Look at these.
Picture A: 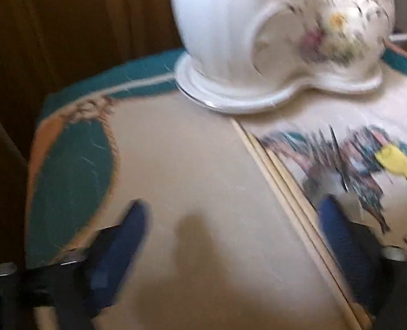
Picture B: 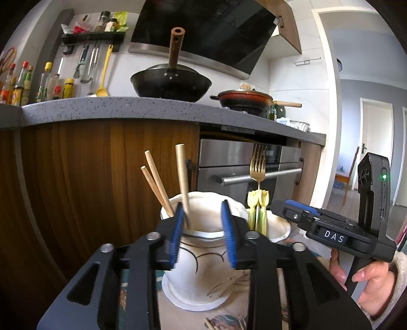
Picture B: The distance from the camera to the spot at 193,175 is 41.4 centimetres.
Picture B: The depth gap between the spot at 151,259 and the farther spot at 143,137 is 26.2 centimetres.
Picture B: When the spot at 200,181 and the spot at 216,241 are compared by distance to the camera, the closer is the spot at 216,241.
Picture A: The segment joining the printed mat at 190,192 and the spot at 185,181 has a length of 1.0 centimetres.
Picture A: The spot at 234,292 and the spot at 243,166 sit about 8.1 centimetres from each other.
